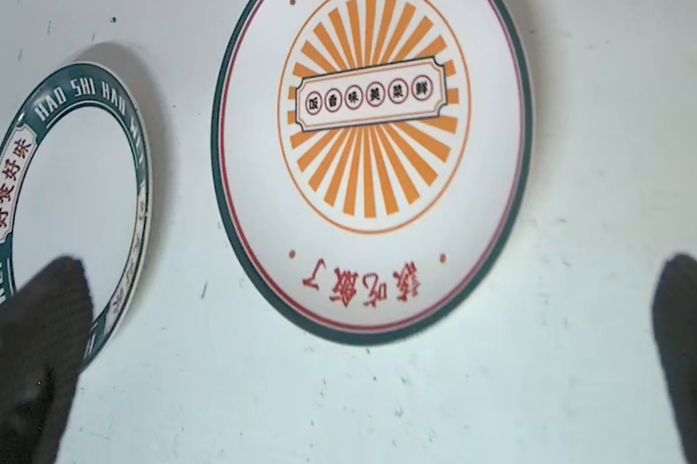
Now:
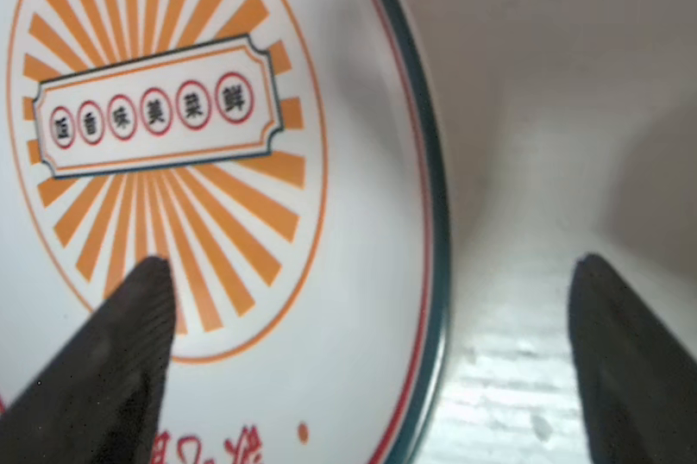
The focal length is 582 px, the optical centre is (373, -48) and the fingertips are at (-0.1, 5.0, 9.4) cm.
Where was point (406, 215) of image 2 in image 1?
[510, 146]
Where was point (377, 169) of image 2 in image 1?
[496, 124]
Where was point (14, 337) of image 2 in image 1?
[265, 223]
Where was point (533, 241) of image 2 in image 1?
[571, 160]
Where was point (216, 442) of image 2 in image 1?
[388, 274]
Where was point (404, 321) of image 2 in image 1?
[502, 196]
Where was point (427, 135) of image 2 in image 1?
[527, 107]
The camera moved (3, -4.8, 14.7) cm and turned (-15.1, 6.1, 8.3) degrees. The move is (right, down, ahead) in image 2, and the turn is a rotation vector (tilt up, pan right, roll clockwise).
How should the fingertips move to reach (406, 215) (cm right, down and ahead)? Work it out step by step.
Match in image 1: (510, 146)
Lens distortion: small
Without the rotation = (510, 146) rotated by (15.1, -6.1, -8.3) degrees = (455, -32)
Shift in y = -32 - 215 = -247 px
Pixels from centre = -32 - (-48) = 16 px
Depth = (focal length · move down - pixels from centre · move ahead) / shift = (582 · (-4.8) - 16 · 14.7) / (-247) = (-2793.6 - 235.2) / (-247) = -3028.8 / (-247) = 12.3 cm
Right of the camera ≈ 0.7 cm
Down from the camera ≈ 5.2 cm
From the fingertips = (right, down, depth) - fingertips = (0.7, 5.2, 12.3) - (-0.1, 5.0, 9.4) = (0.8, 0.2, 2.9) cm
Would closing now pinch that exact spot? no
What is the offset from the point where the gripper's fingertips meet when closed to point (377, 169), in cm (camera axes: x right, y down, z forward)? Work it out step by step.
Match in image 1: (496, 124)
Lens distortion: small
Without the rotation = (496, 124) rotated by (15.1, -6.1, -8.3) degrees = (440, -49)
Shift in y = -49 - 169 = -218 px
Pixels from centre = -49 - (-48) = -1 px
Depth = (focal length · move down - pixels from centre · move ahead) / shift = (582 · (-4.8) - (-1) · 14.7) / (-218) = (-2793.6 - (-14.7)) / (-218) = -2778.9 / (-218) = 12.7 cm
Right of the camera ≈ 0.1 cm
Down from the camera ≈ 4.5 cm
From the fingertips = (right, down, depth) - fingertips = (0.1, 4.5, 12.7) - (-0.1, 5.0, 9.4) = (0.2, -0.5, 3.3) cm
Would closing now pinch that exact spot? no
